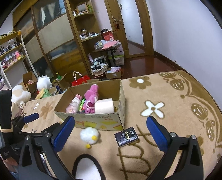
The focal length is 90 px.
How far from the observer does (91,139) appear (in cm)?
22.5

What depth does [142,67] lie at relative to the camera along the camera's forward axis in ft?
4.845

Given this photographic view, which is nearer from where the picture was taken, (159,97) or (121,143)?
(121,143)

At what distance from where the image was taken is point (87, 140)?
0.225m

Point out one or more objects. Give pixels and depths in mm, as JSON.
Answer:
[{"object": "box", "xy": [97, 120], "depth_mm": 231}, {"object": "dark tissue pack", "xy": [126, 136], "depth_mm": 224}, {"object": "pompom", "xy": [89, 133], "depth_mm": 236}]

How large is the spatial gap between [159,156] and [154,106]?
0.184m

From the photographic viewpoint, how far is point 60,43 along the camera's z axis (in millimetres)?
1010

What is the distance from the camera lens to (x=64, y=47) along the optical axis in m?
1.164

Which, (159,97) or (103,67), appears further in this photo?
(103,67)

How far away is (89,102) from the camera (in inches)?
10.12

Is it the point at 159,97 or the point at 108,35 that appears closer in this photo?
the point at 159,97

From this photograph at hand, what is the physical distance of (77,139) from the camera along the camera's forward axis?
271 millimetres

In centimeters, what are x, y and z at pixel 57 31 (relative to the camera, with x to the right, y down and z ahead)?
(-80.9, -93.0, 87.3)

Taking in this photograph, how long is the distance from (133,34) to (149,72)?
98.9 cm

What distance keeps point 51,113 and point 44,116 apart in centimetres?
6.5

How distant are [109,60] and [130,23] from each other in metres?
1.022

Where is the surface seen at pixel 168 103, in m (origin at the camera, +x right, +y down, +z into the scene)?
(0.226, 0.044, 0.275)

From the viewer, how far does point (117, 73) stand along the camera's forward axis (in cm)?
125.4
